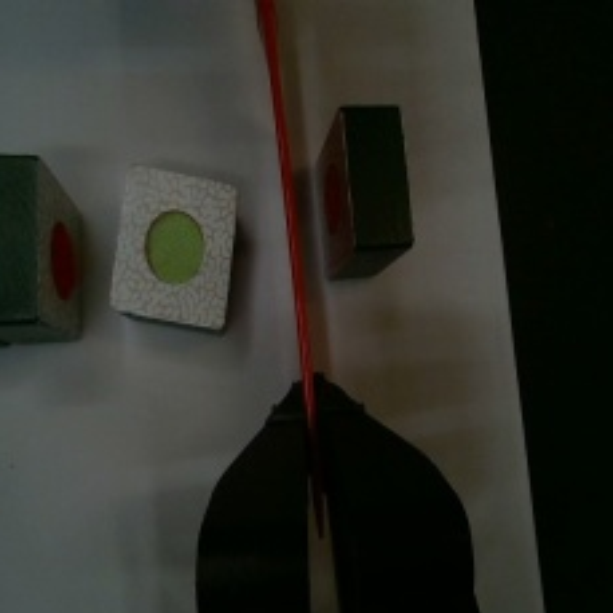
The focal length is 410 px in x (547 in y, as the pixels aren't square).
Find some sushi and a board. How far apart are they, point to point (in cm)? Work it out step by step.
Sushi: at (178, 250), depth ~ 11.7 cm
Board: at (116, 512), depth ~ 13.4 cm
Difference in the image plane ~ 6.6 cm
Depth difference = 13.4 - 11.7 = 1.7 cm
Distance = sqrt(difference in the image plane**2 + depth difference**2) = sqrt(6.6**2 + 1.7**2) = 6.8 cm
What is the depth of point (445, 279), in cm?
15.4
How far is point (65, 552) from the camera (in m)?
0.132
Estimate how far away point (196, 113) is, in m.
0.141
